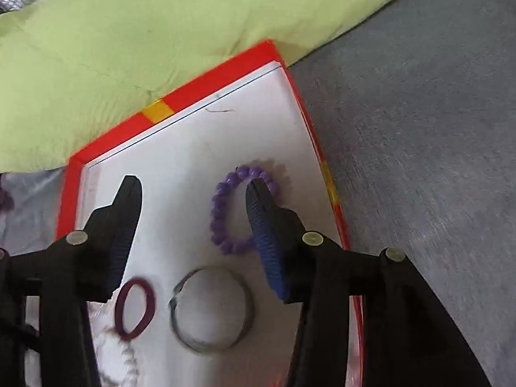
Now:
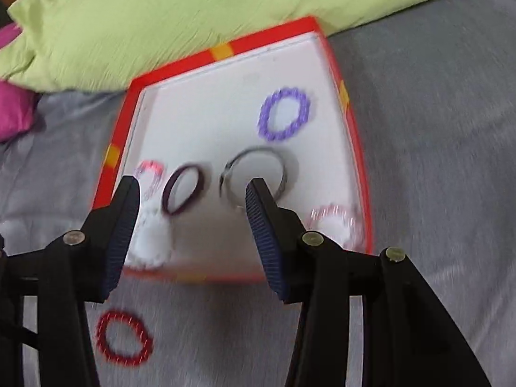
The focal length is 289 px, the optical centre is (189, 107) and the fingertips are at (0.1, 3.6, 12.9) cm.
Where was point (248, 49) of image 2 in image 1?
[189, 102]
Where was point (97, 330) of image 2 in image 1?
out of view
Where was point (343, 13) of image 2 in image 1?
[313, 25]
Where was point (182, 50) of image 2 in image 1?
[112, 117]
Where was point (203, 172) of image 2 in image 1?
[152, 290]
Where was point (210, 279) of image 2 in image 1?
out of view
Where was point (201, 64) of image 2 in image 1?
[137, 131]
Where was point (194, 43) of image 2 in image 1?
[122, 106]
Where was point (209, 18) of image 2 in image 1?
[136, 66]
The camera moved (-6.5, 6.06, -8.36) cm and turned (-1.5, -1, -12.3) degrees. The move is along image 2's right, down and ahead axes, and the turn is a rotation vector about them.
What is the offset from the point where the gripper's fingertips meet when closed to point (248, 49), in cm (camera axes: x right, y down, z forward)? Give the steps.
In image 1: (189, 102)
Lens distortion: small
Without the rotation = (189, 102) rotated by (1.5, 1, 12.3) degrees = (196, 95)
Shift in x = 196 - 248 = -52 px
Pixels from centre = 196 - 189 = 7 px
Depth = (focal length * move right - pixels from centre * move ahead) / shift = (289 * (-6.5) - 7 * (-8.36)) / (-52) = (-1878.5 - (-58.52)) / (-52) = -1819.98 / (-52) = 35.0 cm
Right of the camera ~ 7.4 cm
Down from the camera ~ -7.3 cm
From the fingertips = (right, down, depth) - fingertips = (7.4, -7.3, 35.0) - (0.1, 3.6, 12.9) = (7.3, -10.9, 22.1) cm
Between the fingers? no
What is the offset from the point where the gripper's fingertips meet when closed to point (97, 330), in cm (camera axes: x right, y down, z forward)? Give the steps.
In image 1: out of view, so can't triangulate
Estimated depth ~ 20.5 cm
Right of the camera ~ -8.8 cm
Down from the camera ~ 21.3 cm
From the fingertips = (right, down, depth) - fingertips = (-8.8, 21.3, 20.5) - (0.1, 3.6, 12.9) = (-8.9, 17.7, 7.6) cm
Between the fingers? no
